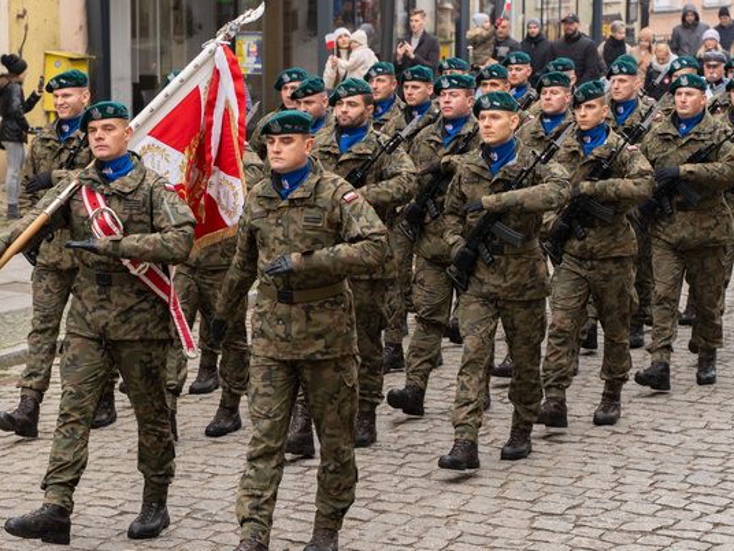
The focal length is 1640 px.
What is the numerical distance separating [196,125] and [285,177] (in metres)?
1.93

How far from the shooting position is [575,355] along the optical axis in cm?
980

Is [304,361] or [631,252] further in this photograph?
[631,252]

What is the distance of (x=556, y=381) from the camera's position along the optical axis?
960 centimetres

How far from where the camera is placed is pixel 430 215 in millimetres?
10133

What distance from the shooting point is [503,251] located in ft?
28.4

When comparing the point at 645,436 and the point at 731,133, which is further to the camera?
the point at 731,133

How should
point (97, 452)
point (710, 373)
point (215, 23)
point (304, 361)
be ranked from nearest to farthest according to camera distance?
point (304, 361)
point (97, 452)
point (710, 373)
point (215, 23)

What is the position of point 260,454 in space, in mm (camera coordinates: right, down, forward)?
(-454, 764, 7032)

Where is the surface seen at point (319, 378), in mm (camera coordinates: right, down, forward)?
(-207, 452, 7196)

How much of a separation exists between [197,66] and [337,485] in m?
2.93

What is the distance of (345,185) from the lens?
7.29m

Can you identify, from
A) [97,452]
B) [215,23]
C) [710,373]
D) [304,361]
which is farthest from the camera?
[215,23]

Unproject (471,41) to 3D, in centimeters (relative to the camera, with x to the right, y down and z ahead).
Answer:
(130, -289, 2023)

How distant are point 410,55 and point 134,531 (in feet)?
39.2

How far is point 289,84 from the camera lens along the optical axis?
1132cm

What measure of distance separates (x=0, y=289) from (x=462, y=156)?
18.1ft

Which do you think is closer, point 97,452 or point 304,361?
point 304,361

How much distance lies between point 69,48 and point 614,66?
972cm

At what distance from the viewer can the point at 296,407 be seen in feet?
30.5

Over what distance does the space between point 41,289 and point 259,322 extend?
255 centimetres

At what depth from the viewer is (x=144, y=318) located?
737 cm

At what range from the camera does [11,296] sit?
13080 millimetres
